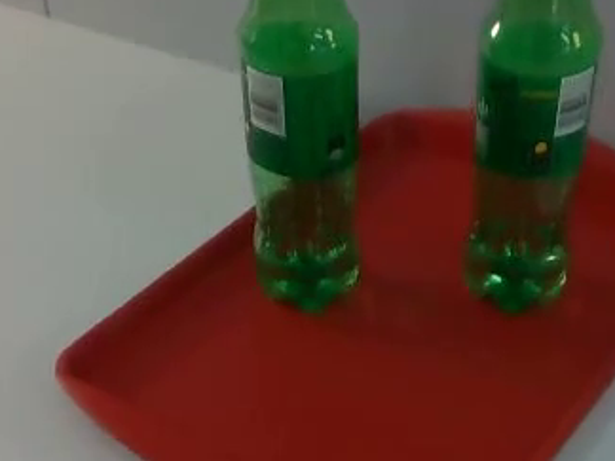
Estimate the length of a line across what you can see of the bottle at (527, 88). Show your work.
Real span ≈ 5.8 cm
Opposite edges: (479, 81), (591, 98)
Span in pixels = √((591 - 479)² + (98 - 81)²) = 113 px
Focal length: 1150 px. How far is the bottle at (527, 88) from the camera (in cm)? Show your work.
Depth = focal length · real span / span in pixels = 1150 · 5.8 / 113 = 59.0 cm
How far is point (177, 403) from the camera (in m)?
0.619
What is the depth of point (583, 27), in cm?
57.4
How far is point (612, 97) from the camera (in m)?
0.748
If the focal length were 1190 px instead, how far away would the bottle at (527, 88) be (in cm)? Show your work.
Depth = focal length · real span / span in pixels = 1190 · 5.8 / 113 = 61.1 cm
